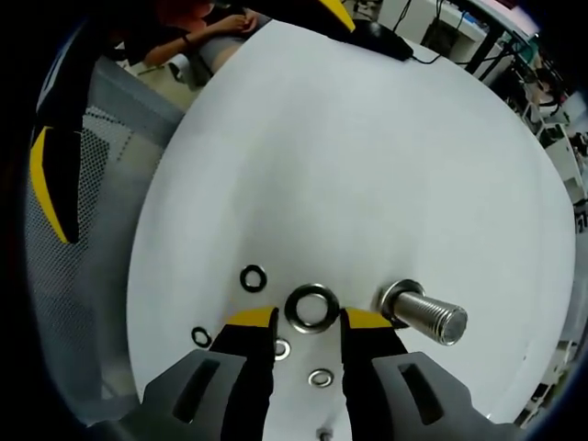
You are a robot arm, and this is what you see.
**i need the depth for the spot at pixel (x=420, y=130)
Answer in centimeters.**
It's roughly 14.1 centimeters from the lens.

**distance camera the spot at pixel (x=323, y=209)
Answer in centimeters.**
I'd say 13.1 centimeters.

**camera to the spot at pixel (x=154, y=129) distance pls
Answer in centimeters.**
The depth is 13.9 centimeters.

